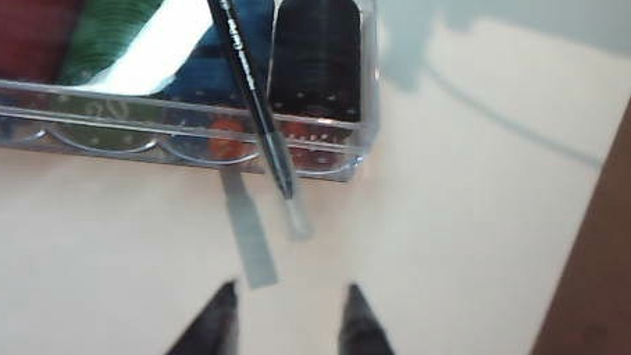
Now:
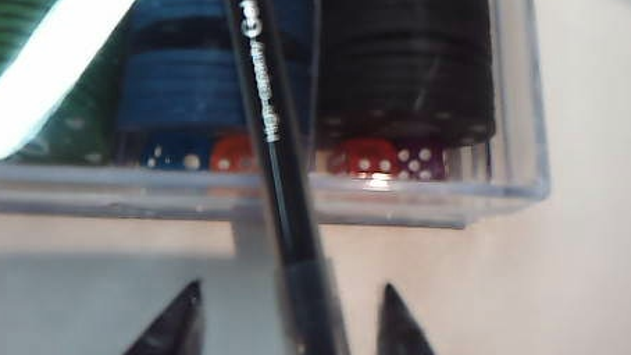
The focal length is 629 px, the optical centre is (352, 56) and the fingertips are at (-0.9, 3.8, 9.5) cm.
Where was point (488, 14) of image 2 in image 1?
[357, 57]
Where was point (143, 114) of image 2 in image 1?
[189, 84]
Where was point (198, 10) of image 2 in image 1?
[215, 41]
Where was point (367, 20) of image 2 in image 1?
[297, 53]
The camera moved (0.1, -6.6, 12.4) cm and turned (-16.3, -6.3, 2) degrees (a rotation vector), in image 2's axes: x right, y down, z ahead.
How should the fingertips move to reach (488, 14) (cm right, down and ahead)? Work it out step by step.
Match in image 1: (357, 57)
Lens distortion: small
Without the rotation = (357, 57) rotated by (16.3, 6.3, -2) degrees = (425, -129)
Disparity in y = -129 - 14 = -143 px
Pixels from centre = -129 - 56 = -185 px
Depth = (focal length × move down - pixels from centre × move ahead) / disparity = (629 × (-6.6) - (-185) × 12.4) / (-143) = (-4151.4 - (-2294)) / (-143) = -1857.4 / (-143) = 13.0 cm
Right of the camera = (x - centre x) × depth / focal length = (488 - 352) × 13.0 / 629 = 2.8 cm
Down from the camera = (y - centre y) × depth / focal length = (14 - 56) × 13.0 / 629 = -0.9 cm
Offset = (right, down, depth) - fingertips = (2.8, -0.9, 13.0) - (-0.9, 3.8, 9.5) = (3.7, -4.7, 3.5) cm
If I closed now, would that point be between the fingertips? no
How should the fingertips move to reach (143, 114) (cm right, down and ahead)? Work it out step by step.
Match in image 1: (189, 84)
Lens distortion: small
Without the rotation = (189, 84) rotated by (16.3, 6.3, -2) degrees = (256, -92)
Disparity in y = -92 - 114 = -206 px
Pixels from centre = -92 - 56 = -148 px
Depth = (focal length × move down - pixels from centre × move ahead) / disparity = (629 × (-6.6) - (-148) × 12.4) / (-206) = (-4151.4 - (-1835.2)) / (-206) = -2316.2 / (-206) = 11.2 cm
Right of the camera = (x - centre x) × depth / focal length = (143 - 352) × 11.2 / 629 = -3.7 cm
Down from the camera = (y - centre y) × depth / focal length = (114 - 56) × 11.2 / 629 = 1.0 cm
Offset = (right, down, depth) - fingertips = (-3.7, 1.0, 11.2) - (-0.9, 3.8, 9.5) = (-2.8, -2.8, 1.7) cm
If I closed now, would that point be between the fingertips? no
